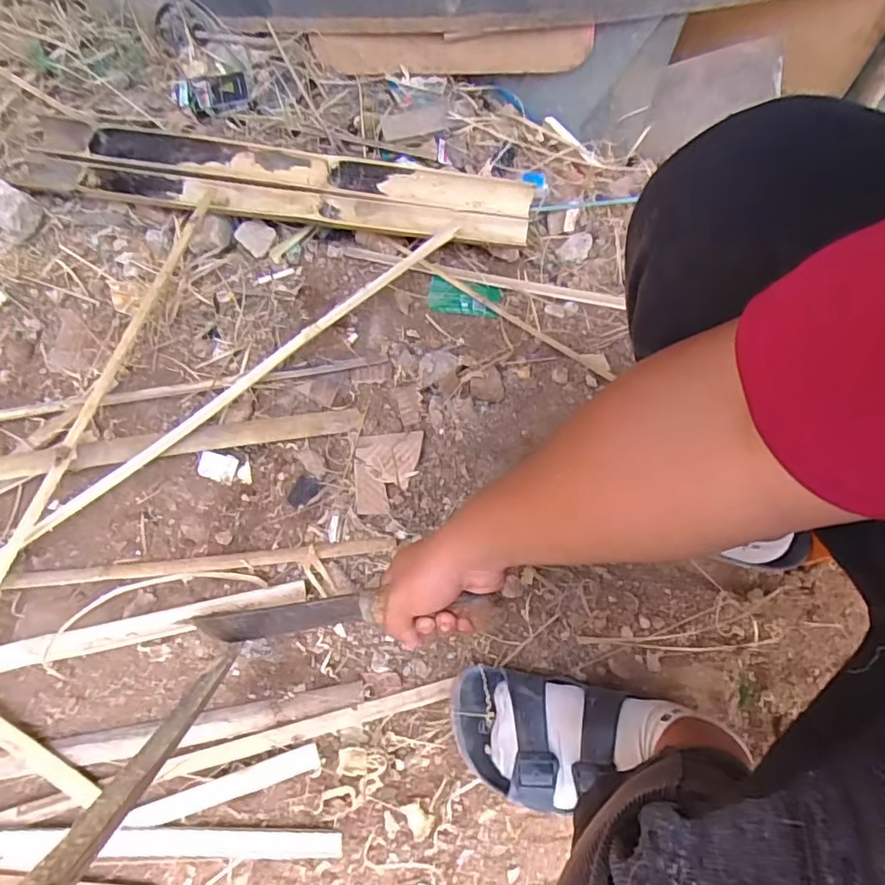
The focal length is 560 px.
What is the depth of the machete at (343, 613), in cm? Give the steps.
Edge pixels: (204, 635), (495, 596)
Real size ~ 27.3 cm
Size in pixels = sqrt((495 - 204)**2 + (635 - 596)**2) = 294 px
Distance from the camera = focal length * real size / size in pixels = 560 * 27.3 / 294 = 52.0 cm
